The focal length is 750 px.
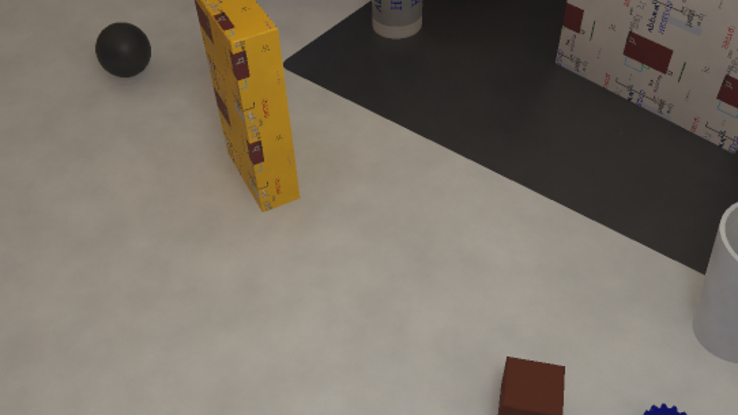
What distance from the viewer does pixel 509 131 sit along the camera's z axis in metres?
0.715

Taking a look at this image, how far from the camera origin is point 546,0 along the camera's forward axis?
2.848 feet

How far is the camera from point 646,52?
2.289ft

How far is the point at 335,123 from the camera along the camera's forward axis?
0.730 meters

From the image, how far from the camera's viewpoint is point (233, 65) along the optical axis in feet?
1.779

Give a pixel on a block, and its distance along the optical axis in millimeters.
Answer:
(531, 399), 479 millimeters

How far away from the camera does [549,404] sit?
1.563 feet

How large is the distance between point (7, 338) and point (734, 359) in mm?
535

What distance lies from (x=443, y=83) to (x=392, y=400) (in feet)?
1.192

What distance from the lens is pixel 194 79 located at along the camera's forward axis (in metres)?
0.786

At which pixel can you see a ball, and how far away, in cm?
(123, 49), 75.1 cm

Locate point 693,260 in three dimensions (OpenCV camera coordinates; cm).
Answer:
(25.4, 4.2, 60.2)

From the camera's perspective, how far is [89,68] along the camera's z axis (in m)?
0.806

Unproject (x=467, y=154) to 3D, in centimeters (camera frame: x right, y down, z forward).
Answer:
(9.0, -4.9, 69.4)
